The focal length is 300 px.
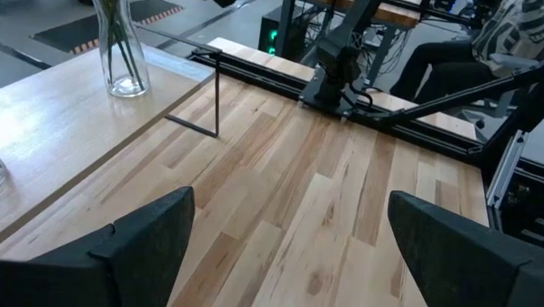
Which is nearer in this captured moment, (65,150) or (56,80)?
(65,150)

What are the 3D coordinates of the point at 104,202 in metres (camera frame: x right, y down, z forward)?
(-0.259, 0.076, 0.449)

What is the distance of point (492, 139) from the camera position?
2.006ft

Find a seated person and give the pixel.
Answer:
(485,41)

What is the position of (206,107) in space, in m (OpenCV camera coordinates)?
(-0.149, -0.105, 0.664)

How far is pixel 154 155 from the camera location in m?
0.535

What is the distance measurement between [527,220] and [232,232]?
682 millimetres

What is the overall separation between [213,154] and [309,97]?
28.9 centimetres

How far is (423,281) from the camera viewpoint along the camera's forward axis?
0.289 ft

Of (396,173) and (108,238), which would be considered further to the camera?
(396,173)

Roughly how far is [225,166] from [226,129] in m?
0.105

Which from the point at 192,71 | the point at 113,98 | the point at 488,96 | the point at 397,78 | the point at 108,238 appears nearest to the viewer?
the point at 108,238

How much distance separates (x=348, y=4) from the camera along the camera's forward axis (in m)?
1.554

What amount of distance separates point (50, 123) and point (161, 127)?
25.2cm

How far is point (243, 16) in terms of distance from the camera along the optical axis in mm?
3438

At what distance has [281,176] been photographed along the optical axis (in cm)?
54.5

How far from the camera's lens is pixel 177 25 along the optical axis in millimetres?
3029

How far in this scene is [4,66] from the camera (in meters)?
2.179
